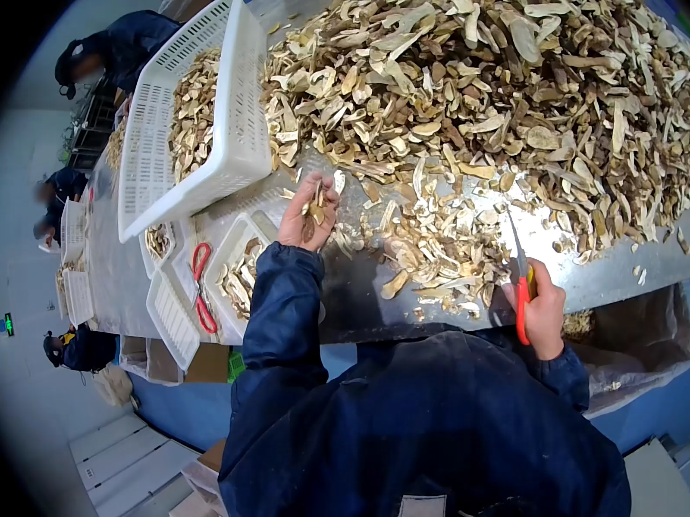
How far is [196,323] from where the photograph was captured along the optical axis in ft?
1.987

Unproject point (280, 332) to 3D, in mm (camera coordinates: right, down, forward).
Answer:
(-91, 102, 353)

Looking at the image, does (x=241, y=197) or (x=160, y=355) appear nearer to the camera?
(x=241, y=197)

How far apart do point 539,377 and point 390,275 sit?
280mm

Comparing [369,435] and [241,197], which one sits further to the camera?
[241,197]

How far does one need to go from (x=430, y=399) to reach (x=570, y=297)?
31.1 centimetres

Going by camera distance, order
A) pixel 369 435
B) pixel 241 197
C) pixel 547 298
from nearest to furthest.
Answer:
pixel 369 435 < pixel 547 298 < pixel 241 197

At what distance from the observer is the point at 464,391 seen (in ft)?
0.650

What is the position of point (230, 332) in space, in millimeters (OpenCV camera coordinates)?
(-266, 165, 552)

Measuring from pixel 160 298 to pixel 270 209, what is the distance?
0.526 meters

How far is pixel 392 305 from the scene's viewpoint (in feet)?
1.384

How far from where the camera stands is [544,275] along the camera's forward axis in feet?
0.871

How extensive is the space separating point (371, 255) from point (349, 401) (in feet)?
0.807

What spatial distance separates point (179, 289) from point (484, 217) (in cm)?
73.6

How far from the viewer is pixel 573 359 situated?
9.61 inches

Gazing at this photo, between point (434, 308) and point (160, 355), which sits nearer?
point (434, 308)

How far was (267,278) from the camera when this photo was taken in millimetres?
365

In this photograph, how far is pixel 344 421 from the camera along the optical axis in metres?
0.202

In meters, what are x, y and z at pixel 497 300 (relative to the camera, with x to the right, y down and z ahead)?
(0.235, 0.063, 0.359)

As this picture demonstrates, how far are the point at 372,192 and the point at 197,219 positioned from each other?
0.451 meters

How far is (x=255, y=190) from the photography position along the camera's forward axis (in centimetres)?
51.0

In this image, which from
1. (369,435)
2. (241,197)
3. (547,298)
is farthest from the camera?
(241,197)

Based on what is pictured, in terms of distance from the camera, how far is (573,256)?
0.990ft
